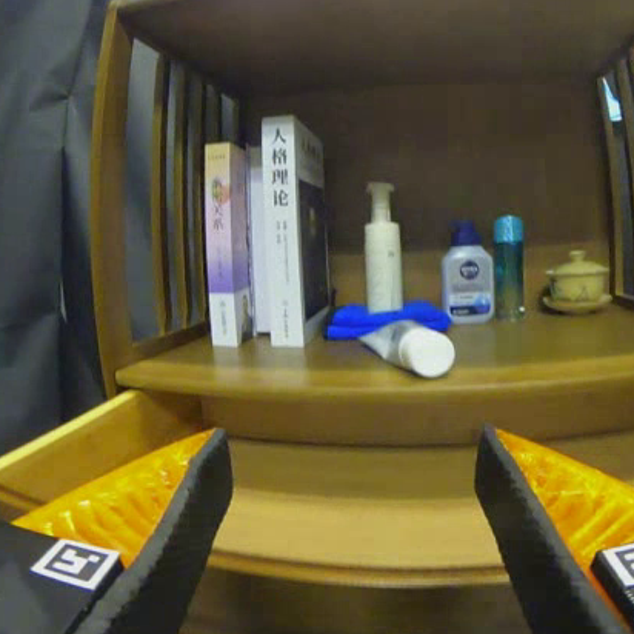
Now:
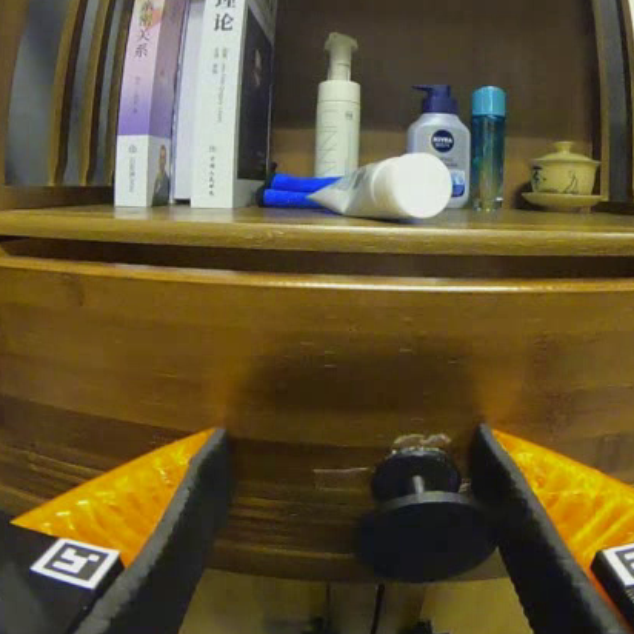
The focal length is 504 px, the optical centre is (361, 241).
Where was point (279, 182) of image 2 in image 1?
[339, 318]
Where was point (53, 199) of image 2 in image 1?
[166, 343]
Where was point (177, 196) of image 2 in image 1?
[260, 330]
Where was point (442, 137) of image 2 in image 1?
[469, 267]
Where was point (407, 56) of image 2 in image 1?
[440, 175]
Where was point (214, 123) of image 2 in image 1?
[283, 283]
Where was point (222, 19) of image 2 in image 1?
[279, 194]
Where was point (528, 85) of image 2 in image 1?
[547, 191]
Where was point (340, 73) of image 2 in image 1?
[381, 215]
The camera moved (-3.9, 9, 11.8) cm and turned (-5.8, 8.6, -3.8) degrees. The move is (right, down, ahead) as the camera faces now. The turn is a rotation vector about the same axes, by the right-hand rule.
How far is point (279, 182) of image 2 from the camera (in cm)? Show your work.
Same point in image 1: (339, 318)
Lens distortion: too large to triangulate
Depth ≈ 41.0 cm
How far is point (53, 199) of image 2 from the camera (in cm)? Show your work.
Same point in image 1: (166, 343)
Lens distortion: too large to triangulate
Depth ≈ 32.4 cm
